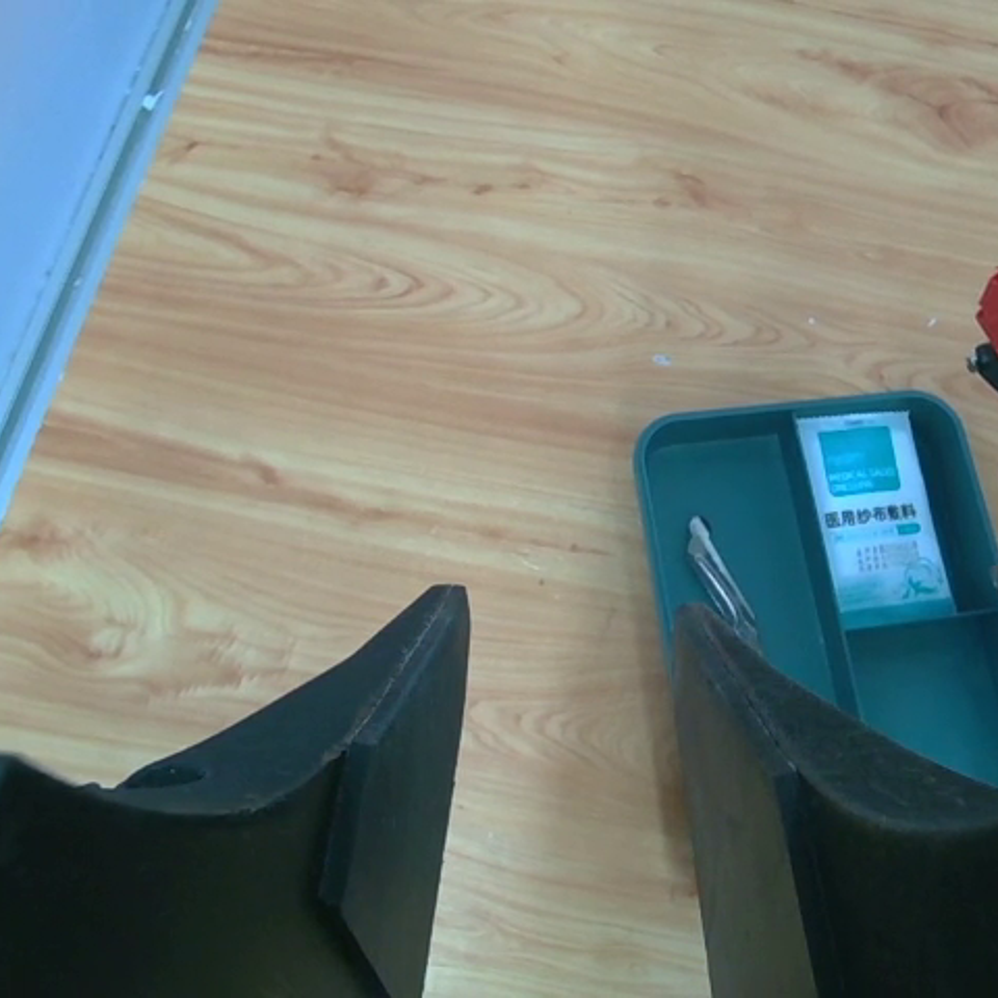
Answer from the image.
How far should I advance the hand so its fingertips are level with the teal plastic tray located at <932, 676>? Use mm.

123 millimeters

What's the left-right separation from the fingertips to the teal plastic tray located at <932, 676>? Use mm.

162 millimeters to the right

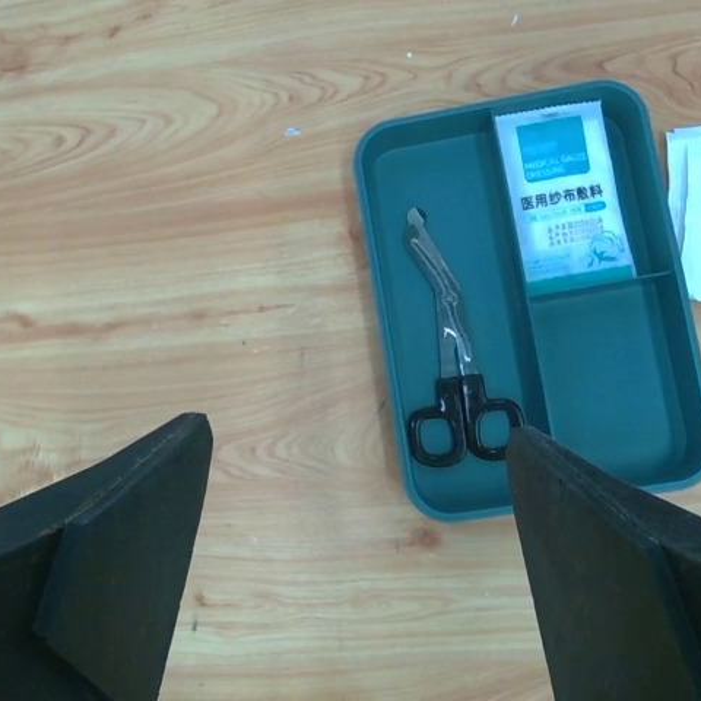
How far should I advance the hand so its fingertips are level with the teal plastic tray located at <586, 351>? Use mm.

144 millimeters

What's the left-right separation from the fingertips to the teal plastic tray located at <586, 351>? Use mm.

122 millimeters to the right

